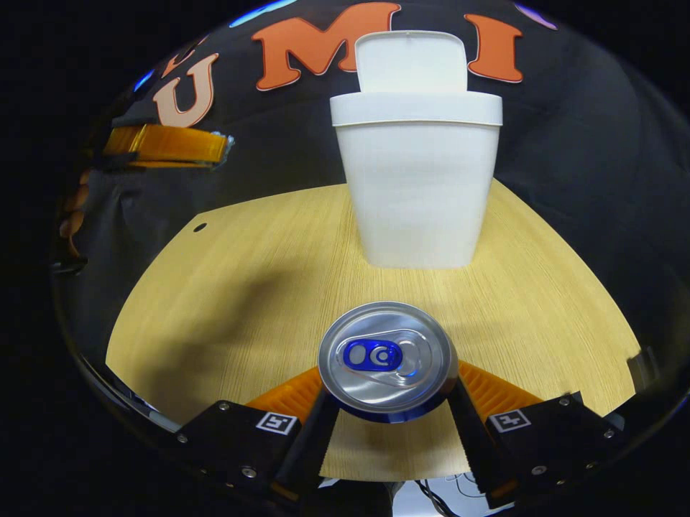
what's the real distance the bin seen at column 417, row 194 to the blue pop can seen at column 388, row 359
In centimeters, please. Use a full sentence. The real-world distance between the bin seen at column 417, row 194 and the blue pop can seen at column 388, row 359 is approximately 20.7 cm.
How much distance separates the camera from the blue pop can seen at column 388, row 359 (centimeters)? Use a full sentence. The distance between the camera and the blue pop can seen at column 388, row 359 comes out to 10.3 cm.
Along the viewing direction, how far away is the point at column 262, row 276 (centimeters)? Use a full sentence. From the lens, the point at column 262, row 276 is about 38.6 cm away.
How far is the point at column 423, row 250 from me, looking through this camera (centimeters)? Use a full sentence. The point at column 423, row 250 sits 30.0 cm from the camera.
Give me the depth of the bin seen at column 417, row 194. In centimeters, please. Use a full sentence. The depth at the bin seen at column 417, row 194 is 24.2 cm.
